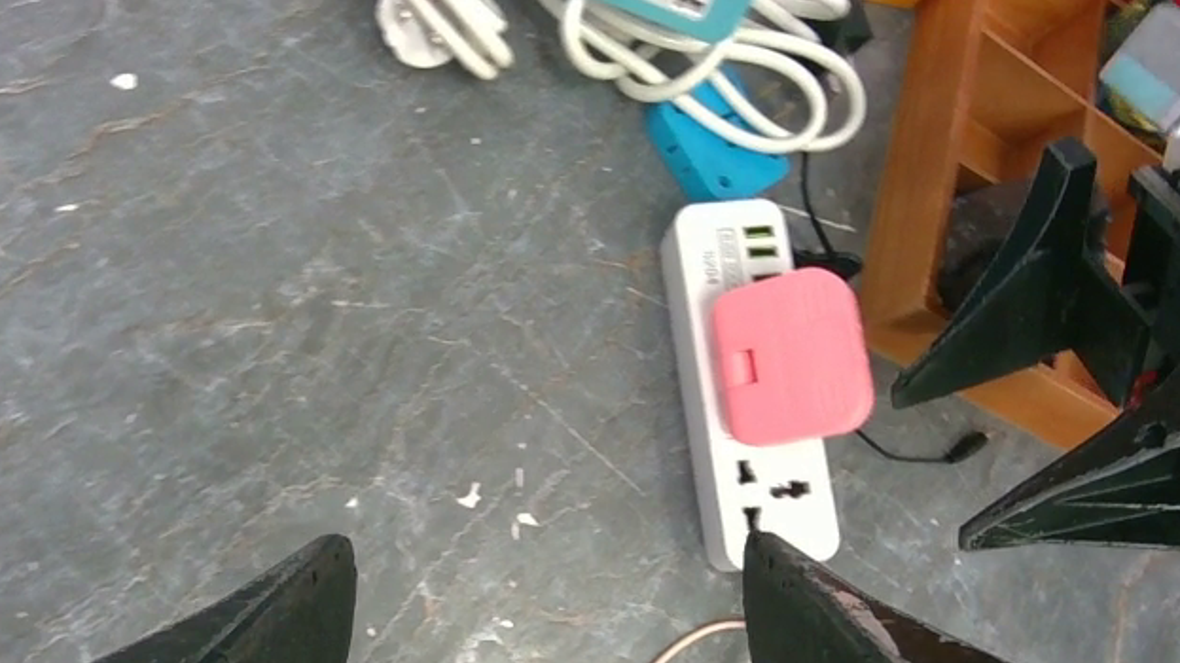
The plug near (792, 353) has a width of 5.7 cm.
